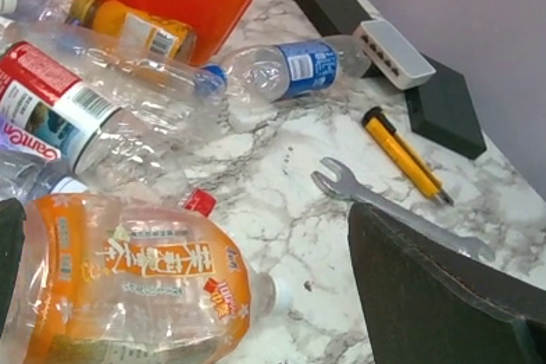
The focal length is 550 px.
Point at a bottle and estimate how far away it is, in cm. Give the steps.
Location: (170, 38)
Edge pixels: (71, 5), (193, 46)
Apparent span = √((193 - 71)² + (46 - 5)²) = 129 px
Actual span ≈ 12.3 cm
Distance = focal length · actual span / apparent span = 550 · 12.3 / 129 = 52.4 cm
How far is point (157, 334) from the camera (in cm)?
31.2
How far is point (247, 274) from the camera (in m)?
0.391
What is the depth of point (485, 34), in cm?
78.5
